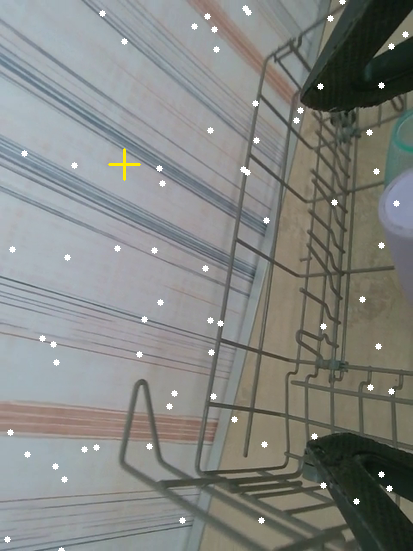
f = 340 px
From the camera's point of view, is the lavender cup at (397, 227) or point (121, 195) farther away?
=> Point (121, 195) is farther.
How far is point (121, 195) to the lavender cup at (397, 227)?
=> About 12.7 in apart.
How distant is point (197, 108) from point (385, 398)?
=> Roughly 18.0 in in a straight line.
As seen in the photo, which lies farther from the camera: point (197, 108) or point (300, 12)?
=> Point (300, 12), I'd say.
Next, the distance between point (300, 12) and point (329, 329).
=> ~24.5 in
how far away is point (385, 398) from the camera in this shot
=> It's 13.8 in away.
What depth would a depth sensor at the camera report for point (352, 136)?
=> I'd estimate 18.5 in.
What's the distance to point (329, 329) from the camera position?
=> 16.8 in.
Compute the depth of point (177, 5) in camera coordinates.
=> Point (177, 5) sits about 18.6 in away.
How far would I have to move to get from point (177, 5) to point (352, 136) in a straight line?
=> Looks like 12.2 in.
